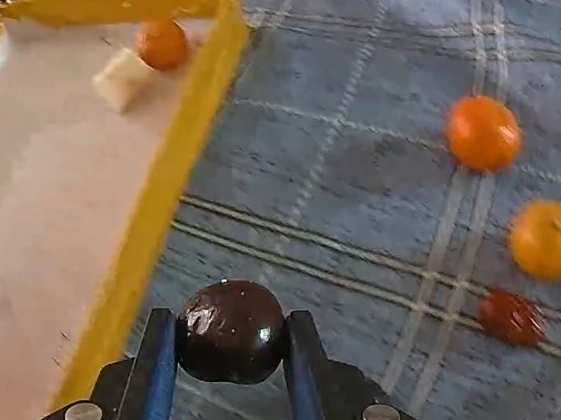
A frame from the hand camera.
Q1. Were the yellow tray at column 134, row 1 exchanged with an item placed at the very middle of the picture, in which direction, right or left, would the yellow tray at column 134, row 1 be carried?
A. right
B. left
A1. A.

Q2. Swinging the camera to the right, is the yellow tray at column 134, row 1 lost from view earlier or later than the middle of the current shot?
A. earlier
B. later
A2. A.

